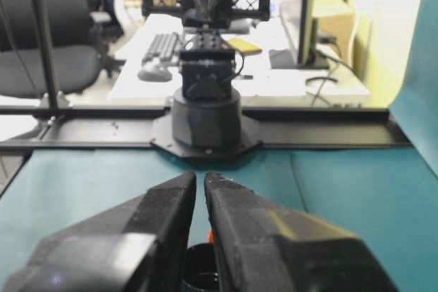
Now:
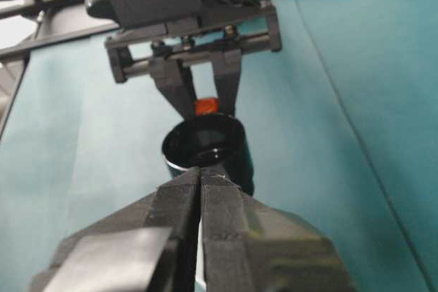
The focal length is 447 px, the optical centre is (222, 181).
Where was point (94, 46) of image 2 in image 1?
[96, 159]
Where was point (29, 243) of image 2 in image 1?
out of view
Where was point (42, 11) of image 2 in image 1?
[53, 116]
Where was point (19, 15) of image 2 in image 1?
[30, 115]
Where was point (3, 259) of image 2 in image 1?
out of view
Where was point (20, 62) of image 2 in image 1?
[20, 158]
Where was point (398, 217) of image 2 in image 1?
out of view
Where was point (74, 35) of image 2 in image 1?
[79, 145]
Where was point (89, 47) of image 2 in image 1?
[92, 159]
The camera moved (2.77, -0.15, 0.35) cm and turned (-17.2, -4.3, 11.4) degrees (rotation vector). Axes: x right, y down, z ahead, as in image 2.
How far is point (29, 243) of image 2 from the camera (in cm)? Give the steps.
Same point in image 1: out of view, so can't triangulate
Estimated depth ≈ 47.9 cm
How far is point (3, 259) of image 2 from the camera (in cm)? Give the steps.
Same point in image 1: out of view, so can't triangulate
Estimated depth ≈ 47.1 cm
